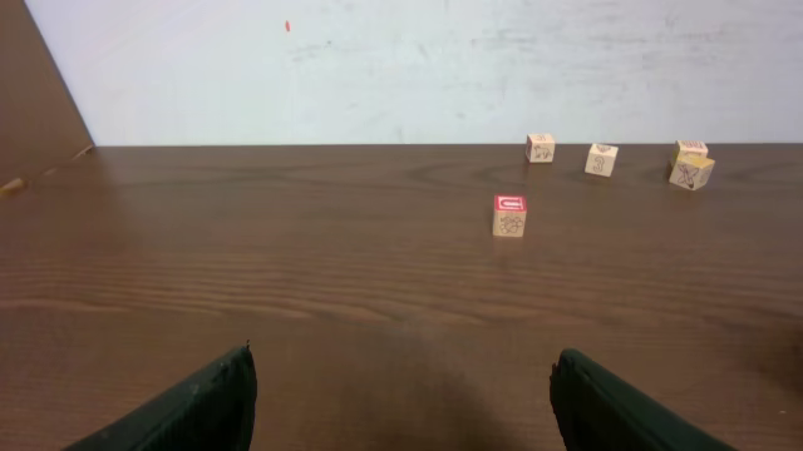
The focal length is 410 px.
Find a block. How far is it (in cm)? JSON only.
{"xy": [508, 204], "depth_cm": 39.6}
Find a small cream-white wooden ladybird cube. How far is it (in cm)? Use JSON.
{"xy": [693, 168], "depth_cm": 45.6}
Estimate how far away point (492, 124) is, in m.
0.58
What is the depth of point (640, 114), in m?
0.56
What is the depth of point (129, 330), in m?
0.32
